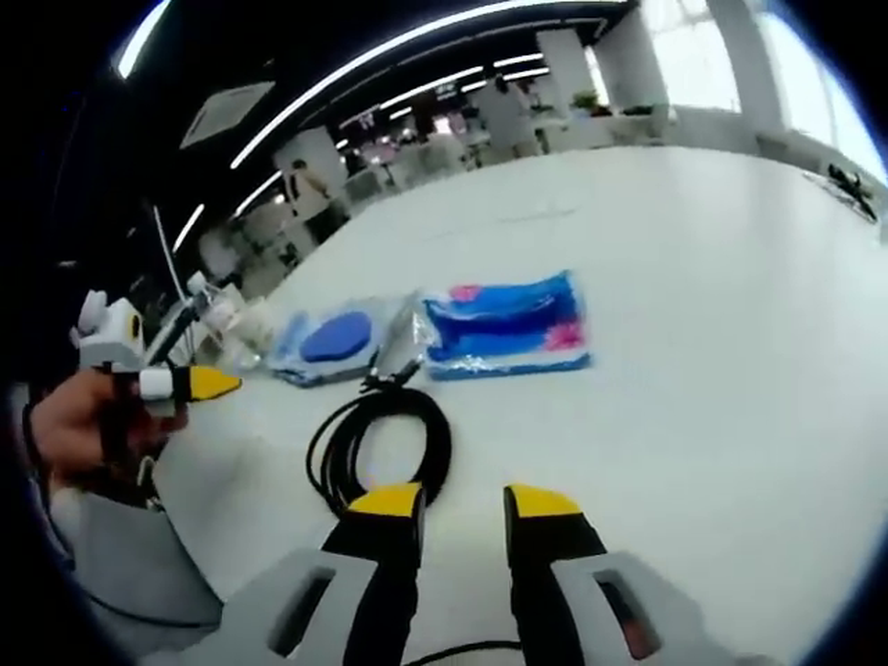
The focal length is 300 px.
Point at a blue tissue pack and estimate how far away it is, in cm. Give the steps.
Position in the image: (497, 329)
Endpoints: (421, 341), (585, 318)
Span in the image = sqrt((585 - 421)^2 + (341 - 318)^2) = 166 px
Physical span: about 13.8 cm
Depth = focal length * physical span / span in the image = 300 * 13.8 / 166 = 24.9 cm
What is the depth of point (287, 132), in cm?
293.0
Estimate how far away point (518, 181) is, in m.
0.60
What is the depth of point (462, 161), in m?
2.23
